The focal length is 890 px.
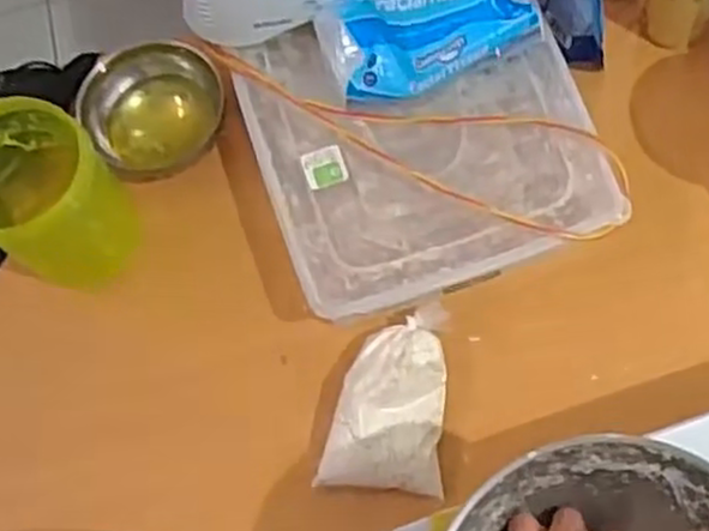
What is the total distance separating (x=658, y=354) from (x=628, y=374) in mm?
32

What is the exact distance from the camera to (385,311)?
78.1cm

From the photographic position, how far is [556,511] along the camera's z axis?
55.7cm

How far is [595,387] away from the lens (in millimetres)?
760

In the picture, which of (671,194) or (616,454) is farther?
(671,194)

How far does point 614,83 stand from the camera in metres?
0.85

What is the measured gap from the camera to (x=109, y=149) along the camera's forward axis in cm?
85.5

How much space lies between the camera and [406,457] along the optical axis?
71.0cm

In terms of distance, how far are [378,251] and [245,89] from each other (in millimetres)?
201

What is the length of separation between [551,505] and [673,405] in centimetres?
24.7

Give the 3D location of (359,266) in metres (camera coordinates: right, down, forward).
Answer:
(0.005, 0.001, 0.745)

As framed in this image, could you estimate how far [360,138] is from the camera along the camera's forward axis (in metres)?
0.79

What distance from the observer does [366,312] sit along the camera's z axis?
0.75 m

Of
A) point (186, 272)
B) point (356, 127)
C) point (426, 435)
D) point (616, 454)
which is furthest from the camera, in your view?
point (186, 272)

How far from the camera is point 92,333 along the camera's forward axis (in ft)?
2.88

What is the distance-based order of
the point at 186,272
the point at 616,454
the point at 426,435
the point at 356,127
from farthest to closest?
the point at 186,272 → the point at 356,127 → the point at 426,435 → the point at 616,454

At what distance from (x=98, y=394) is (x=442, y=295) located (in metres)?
0.34

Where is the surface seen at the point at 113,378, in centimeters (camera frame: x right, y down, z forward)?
(-22.7, 10.8, 87.1)

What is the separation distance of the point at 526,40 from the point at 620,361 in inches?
11.84

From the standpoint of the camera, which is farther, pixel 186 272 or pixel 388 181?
pixel 186 272

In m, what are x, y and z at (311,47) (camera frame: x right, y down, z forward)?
(-0.037, -0.196, 0.819)

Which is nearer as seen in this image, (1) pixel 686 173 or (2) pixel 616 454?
(2) pixel 616 454

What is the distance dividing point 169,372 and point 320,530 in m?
0.21
